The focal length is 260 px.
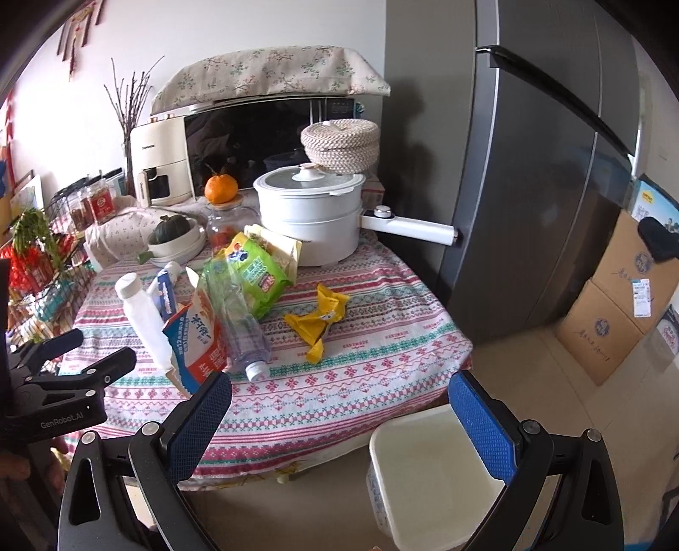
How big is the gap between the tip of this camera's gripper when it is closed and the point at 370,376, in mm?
243

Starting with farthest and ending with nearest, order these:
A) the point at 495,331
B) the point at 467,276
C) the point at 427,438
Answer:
the point at 495,331 → the point at 467,276 → the point at 427,438

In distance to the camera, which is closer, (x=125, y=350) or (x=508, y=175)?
(x=125, y=350)

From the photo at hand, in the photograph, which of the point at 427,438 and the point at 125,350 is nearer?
the point at 125,350

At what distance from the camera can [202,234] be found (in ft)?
1.946

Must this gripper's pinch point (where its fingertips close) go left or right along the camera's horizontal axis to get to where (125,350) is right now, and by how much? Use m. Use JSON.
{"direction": "left", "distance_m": 0.158}

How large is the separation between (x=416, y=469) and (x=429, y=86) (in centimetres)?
90.3

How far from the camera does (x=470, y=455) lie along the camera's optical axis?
390mm

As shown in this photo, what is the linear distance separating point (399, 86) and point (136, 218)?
3.020ft

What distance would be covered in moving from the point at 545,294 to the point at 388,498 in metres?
0.804

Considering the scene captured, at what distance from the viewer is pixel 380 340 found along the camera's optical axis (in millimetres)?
408

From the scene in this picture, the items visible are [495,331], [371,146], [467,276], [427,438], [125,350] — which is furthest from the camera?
[495,331]

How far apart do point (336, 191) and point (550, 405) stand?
87.6 centimetres

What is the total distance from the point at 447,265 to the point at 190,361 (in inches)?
21.58

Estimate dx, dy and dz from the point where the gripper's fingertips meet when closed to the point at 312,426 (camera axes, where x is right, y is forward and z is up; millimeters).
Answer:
(-37, 170, -124)

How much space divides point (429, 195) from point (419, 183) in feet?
0.223

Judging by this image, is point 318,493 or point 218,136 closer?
point 318,493

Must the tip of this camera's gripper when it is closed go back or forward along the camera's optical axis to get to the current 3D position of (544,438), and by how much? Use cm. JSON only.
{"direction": "back", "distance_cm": 7.5}

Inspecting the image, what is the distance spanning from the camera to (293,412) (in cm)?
31.3

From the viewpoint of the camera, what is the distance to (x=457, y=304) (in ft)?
1.960

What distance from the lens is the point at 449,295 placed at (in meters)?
0.577

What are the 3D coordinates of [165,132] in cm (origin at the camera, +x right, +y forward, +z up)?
(-51.4, 51.9, 48.7)

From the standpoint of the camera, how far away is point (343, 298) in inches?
16.67

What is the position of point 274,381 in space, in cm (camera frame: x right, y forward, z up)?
(-9.5, 35.0, -11.8)

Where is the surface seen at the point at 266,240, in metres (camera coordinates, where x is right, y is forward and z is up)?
(-0.152, 0.508, 0.116)

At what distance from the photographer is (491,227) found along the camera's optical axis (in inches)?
18.31

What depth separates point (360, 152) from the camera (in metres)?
0.467
